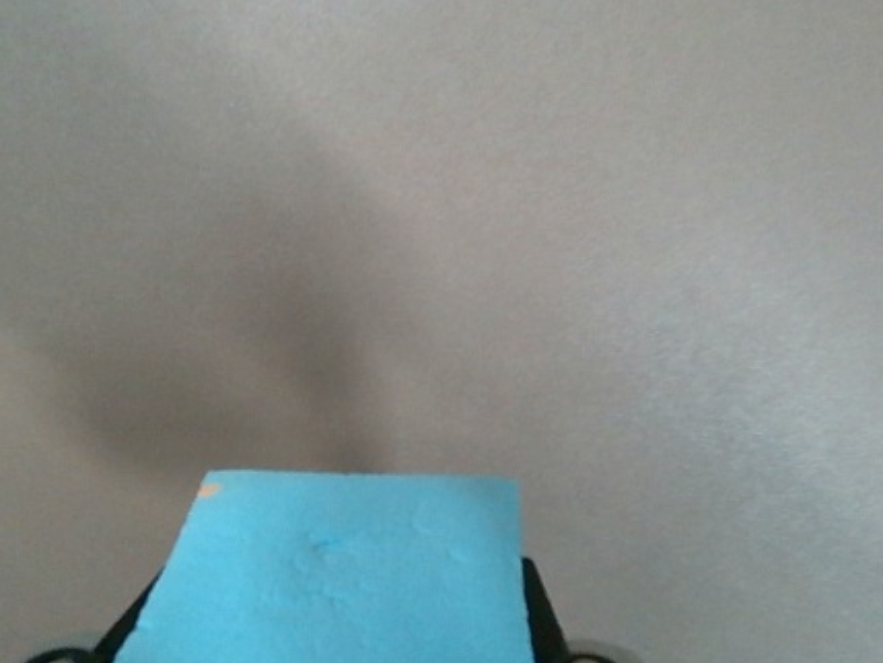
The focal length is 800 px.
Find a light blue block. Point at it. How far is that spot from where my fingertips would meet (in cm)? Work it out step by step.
Where the fingertips would meet: at (351, 619), depth ≈ 16.4 cm
Light blue block: at (328, 647), depth ≈ 12.2 cm
Forward = object depth − fingertip depth = 12.2 − 16.4 = -4.2 cm
Right of the fingertips ≈ -0.1 cm
Down from the fingertips ≈ -1.2 cm
Total distance = √(forward² + right² + down²) = √((-4.2)² + (-0.1)² + (-1.2)²) = 4.4 cm
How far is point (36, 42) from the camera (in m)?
0.203
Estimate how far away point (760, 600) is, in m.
0.238
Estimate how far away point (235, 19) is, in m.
0.201
